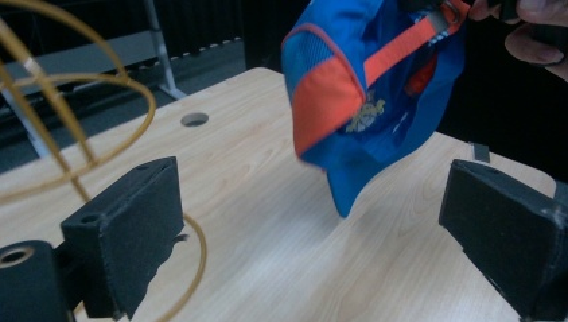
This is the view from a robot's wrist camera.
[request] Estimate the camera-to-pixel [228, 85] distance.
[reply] Seen from the camera, pixel [228, 85] lies at a depth of 63.5 centimetres.
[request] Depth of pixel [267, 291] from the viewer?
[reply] Pixel [267, 291] appears at a camera distance of 28.7 centimetres.
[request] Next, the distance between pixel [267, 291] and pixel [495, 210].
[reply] Pixel [267, 291] and pixel [495, 210] are 25.3 centimetres apart.
